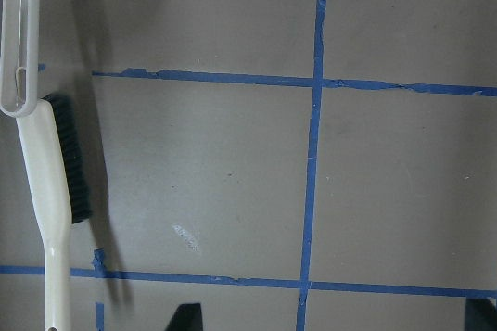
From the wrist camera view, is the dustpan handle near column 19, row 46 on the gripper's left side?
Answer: Yep
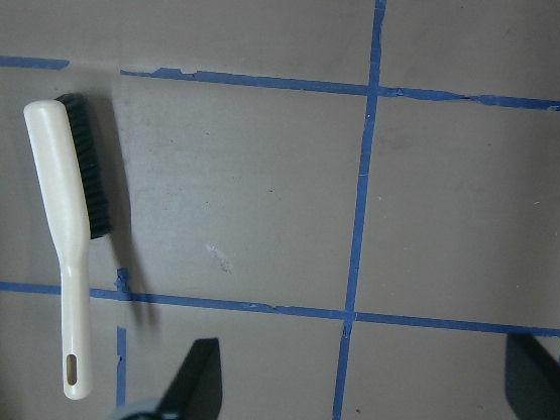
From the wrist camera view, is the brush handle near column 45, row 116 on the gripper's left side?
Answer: Yep
